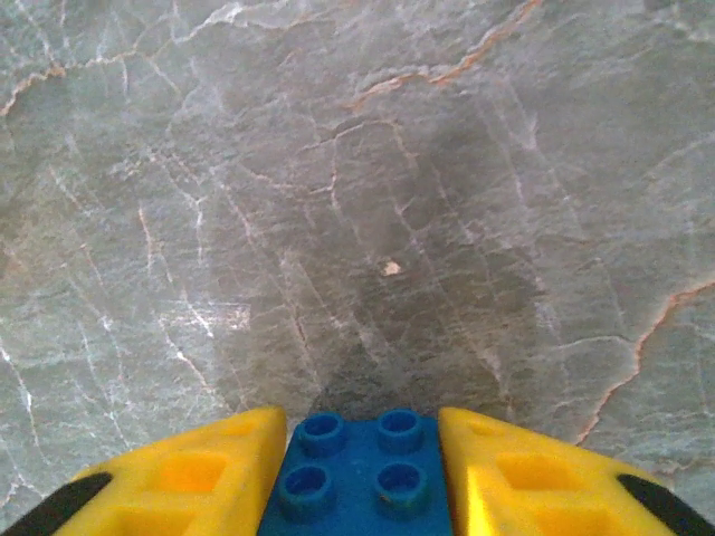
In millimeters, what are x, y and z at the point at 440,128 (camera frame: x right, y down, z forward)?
(14, -25, 79)

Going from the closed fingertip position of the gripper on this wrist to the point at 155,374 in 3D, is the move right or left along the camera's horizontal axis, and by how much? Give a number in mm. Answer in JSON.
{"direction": "left", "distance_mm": 48}

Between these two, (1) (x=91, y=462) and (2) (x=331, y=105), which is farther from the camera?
(1) (x=91, y=462)

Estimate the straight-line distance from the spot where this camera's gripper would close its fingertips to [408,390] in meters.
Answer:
0.013

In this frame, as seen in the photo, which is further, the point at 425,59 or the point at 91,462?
the point at 91,462

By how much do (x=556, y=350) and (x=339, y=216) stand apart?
5.1cm

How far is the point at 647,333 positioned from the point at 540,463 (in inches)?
1.40

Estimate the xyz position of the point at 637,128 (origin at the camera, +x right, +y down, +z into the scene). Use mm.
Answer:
(48, -24, 76)

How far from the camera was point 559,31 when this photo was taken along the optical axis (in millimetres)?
73

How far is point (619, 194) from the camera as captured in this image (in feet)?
0.258

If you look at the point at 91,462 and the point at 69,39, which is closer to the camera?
the point at 69,39

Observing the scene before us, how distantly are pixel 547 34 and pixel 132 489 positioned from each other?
9.6 cm

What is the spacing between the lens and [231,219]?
0.088 metres

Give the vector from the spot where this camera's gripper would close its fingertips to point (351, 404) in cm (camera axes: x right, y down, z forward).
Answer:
(-0.3, -0.4, 0.3)

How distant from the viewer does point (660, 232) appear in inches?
3.13

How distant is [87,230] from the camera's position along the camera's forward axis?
0.303ft

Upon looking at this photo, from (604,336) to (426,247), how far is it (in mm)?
40

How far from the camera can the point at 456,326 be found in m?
0.089

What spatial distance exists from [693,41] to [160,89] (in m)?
0.094

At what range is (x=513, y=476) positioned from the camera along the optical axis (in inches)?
2.78

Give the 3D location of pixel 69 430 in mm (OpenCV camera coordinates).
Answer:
(-72, 41, 106)

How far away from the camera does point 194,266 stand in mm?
92

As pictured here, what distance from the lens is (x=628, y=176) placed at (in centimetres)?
7.8

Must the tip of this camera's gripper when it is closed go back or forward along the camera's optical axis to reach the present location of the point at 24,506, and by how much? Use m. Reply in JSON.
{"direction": "forward", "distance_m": 0.021}

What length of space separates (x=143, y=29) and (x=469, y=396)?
3.81 inches
